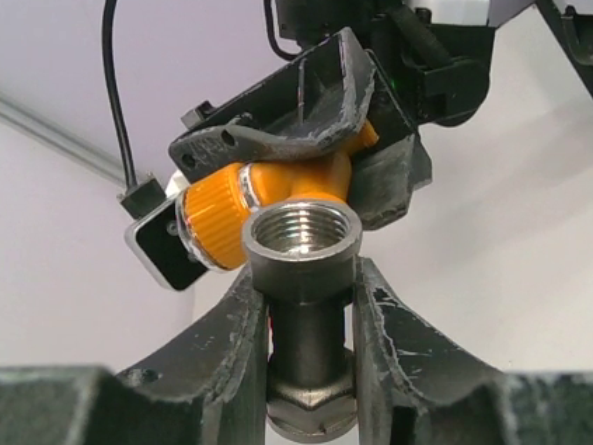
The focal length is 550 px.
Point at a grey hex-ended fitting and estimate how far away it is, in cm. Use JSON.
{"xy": [316, 365], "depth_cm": 11.9}
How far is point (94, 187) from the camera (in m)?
0.945
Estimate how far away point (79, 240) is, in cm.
86.4
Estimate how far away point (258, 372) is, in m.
0.097
